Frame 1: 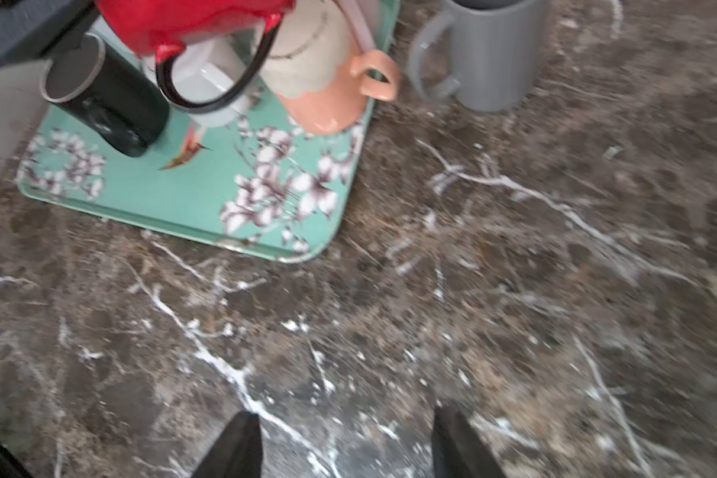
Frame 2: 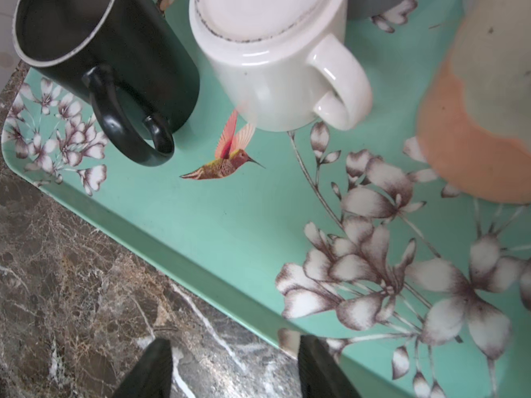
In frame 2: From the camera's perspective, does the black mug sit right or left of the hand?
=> left
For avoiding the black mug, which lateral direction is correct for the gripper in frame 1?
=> right
